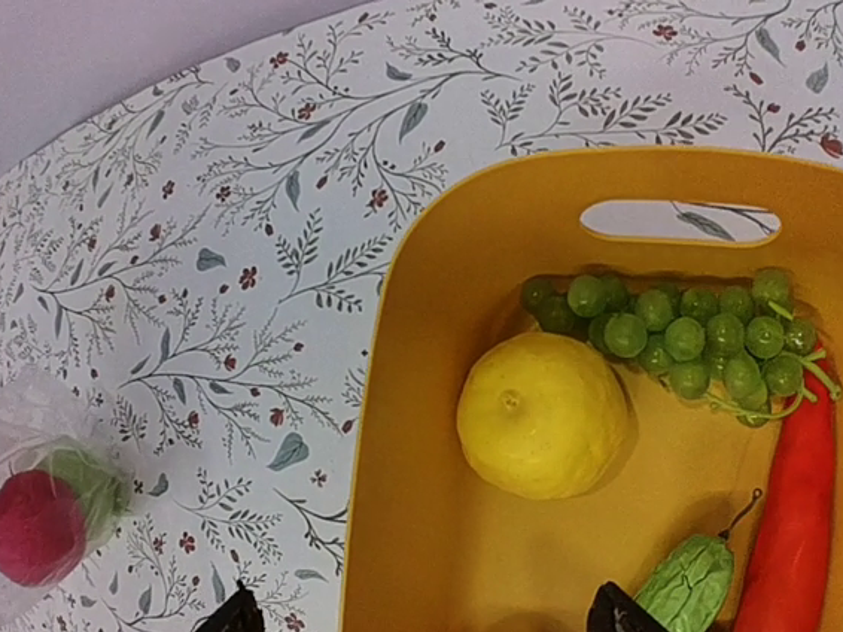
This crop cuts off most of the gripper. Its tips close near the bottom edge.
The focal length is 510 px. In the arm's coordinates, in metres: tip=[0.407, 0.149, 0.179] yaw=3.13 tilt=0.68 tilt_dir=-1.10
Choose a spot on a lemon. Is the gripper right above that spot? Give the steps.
Lemon: at (542, 406)
Going straight down, the gripper lands at: (538, 500)
Error right in the image ~ 0.012 m
Error up in the image ~ 0.046 m
Image right, in the arm's axes = (cos(yaw), sin(yaw)) = (cos(3.13), sin(3.13)) = (-1.000, 0.012)
Image up, in the arm's axes = (-sin(yaw), cos(yaw)) = (-0.012, -1.000)
Move = error right * image right + error up * image up = 0.012 * (-1.000, 0.012) + 0.046 * (-0.012, -1.000) = (-0.013, -0.046) m
Goal = tip + move = (0.407, 0.149) + (-0.013, -0.046) = (0.394, 0.103) m
Length of the move = sqrt((-0.013)**2 + (-0.046)**2) = 0.048 m
Lined up (within 0.02 m)? 0.048 >= 0.02, so no
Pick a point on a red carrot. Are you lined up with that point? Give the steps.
Red carrot: at (784, 588)
Going straight down, the gripper lands at: (538, 500)
Error right in the image ~ 0.122 m
Error up in the image ~ -0.045 m
Image right, in the arm's axes = (cos(yaw), sin(yaw)) = (cos(3.13), sin(3.13)) = (-1.000, 0.012)
Image up, in the arm's axes = (-sin(yaw), cos(yaw)) = (-0.012, -1.000)
Move = error right * image right + error up * image up = 0.122 * (-1.000, 0.012) + (-0.045) * (-0.012, -1.000) = (-0.121, 0.046) m
Goal = tip + move = (0.407, 0.149) + (-0.121, 0.046) = (0.286, 0.195) m
Length of the move = sqrt((-0.121)**2 + 0.046**2) = 0.129 m
Lined up (within 0.02 m)? 0.129 >= 0.02, so no
